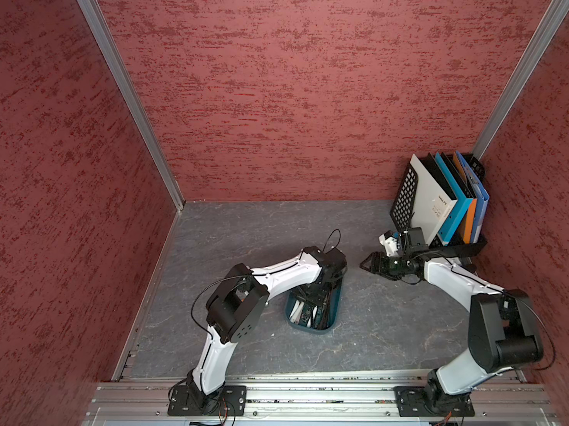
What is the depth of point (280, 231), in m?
1.146
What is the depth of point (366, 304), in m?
0.936
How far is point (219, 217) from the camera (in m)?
1.181
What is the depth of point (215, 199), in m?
1.269
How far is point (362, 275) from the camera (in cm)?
101.2
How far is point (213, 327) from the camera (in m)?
0.560
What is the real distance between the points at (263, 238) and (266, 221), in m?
0.089
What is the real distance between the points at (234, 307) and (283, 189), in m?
0.756
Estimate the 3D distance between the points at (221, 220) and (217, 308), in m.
0.680
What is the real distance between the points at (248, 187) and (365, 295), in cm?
65.3
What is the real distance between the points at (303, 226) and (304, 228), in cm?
1.0
